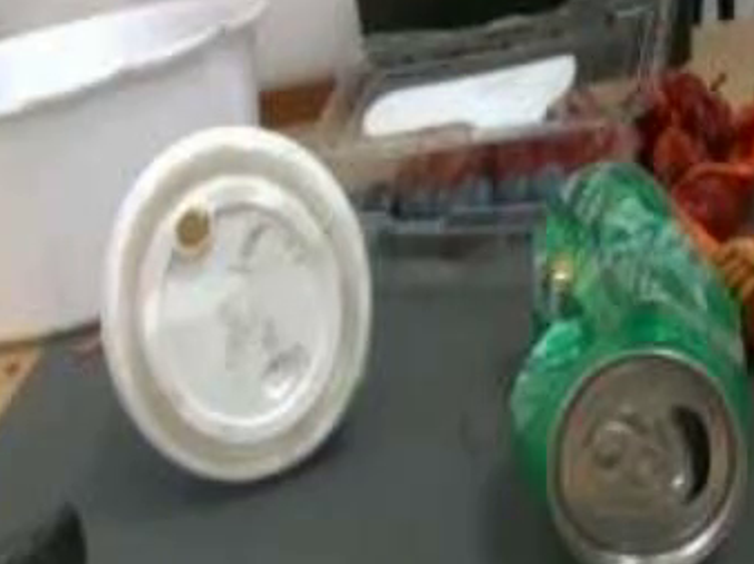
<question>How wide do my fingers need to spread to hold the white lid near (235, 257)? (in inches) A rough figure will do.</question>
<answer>3 inches</answer>
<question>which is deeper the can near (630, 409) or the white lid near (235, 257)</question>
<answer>The white lid</answer>
